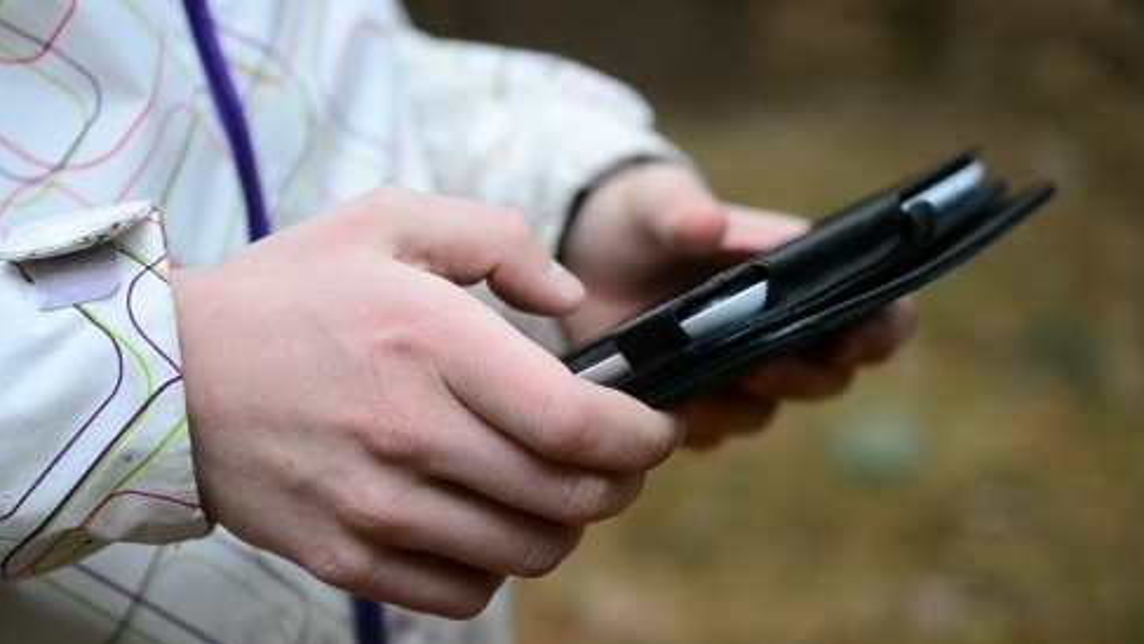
Q: delta depth pixel column 257, row 106 vs pixel column 449, row 325?
A: ~13.1 cm
Q: What is the distance between the camera and the black tablet case?
A: ~61.8 cm
Q: What's the range from the camera to pixel column 109, row 52?
A: ~66.3 cm
Q: Give the depth of pixel column 355, row 144 relative to the camera.
A: ~76.3 cm
Q: I need the actual distance from pixel column 355, row 144 to the black tablet case at column 811, row 287, not the on-screen one.
A: ~21.7 cm
Q: In three-dimensional space, how far apart are pixel column 109, row 52 and pixel column 257, row 106?
A: ~6.6 cm
